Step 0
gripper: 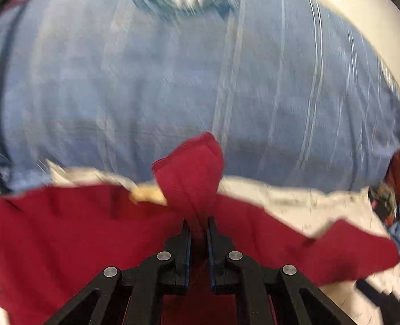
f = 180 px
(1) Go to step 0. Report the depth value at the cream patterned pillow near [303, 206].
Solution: ~11.1in
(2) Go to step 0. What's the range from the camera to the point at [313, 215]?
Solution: ~10.6in
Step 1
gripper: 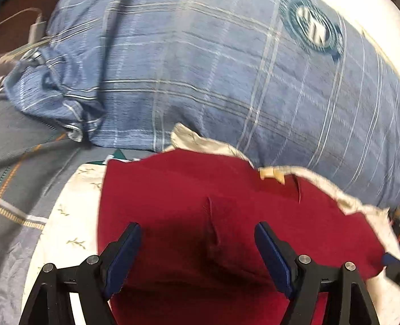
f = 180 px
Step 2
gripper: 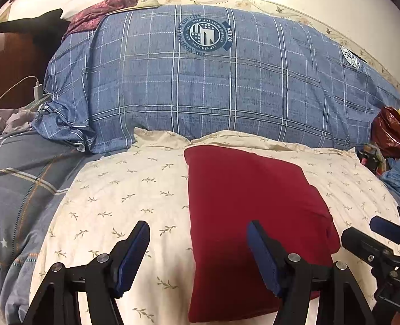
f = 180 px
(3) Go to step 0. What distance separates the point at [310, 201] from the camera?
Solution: ~11.7in
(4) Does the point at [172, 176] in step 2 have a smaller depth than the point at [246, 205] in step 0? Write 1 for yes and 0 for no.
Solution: 0
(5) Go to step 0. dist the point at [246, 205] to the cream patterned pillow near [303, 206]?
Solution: ~5.3in
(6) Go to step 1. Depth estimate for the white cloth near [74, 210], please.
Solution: ~6.1in
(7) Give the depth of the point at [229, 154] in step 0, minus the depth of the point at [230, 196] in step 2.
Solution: 3.2in
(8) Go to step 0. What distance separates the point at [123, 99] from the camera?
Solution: ~9.0in
